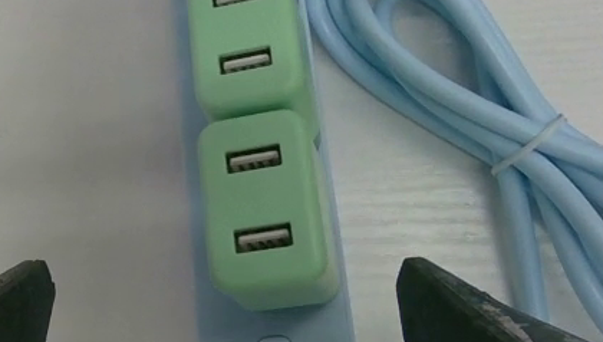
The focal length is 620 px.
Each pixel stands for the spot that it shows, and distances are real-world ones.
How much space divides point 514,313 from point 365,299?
0.090 meters

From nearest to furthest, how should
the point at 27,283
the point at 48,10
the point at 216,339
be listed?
1. the point at 27,283
2. the point at 216,339
3. the point at 48,10

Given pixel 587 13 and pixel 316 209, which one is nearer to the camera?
pixel 316 209

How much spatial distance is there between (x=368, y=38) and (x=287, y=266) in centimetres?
9.4

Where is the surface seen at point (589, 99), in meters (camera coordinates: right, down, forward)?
(0.092, -0.023, 0.212)

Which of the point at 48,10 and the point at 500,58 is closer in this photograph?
the point at 500,58

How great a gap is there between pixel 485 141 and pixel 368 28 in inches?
1.94

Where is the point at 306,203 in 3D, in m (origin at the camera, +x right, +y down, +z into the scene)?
(0.001, 0.007, 0.132)

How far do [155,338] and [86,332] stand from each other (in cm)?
2.4

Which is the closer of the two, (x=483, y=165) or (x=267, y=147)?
(x=267, y=147)

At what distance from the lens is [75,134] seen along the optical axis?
0.729 feet

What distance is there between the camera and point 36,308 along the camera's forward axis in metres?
0.130

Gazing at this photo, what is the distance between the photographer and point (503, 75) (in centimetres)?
18.8

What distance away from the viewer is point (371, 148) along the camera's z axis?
8.36 inches

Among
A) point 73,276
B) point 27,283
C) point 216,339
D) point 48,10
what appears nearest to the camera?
point 27,283

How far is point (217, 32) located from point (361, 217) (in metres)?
0.086

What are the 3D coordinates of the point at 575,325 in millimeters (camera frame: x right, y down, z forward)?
(80, 46, 191)

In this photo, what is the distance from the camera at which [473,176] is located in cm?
20.7

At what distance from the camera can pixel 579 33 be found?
22.0 centimetres

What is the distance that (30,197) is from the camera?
21.6 cm

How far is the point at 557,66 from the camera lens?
0.710 feet

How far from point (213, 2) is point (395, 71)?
0.066m

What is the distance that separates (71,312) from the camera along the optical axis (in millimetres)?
202
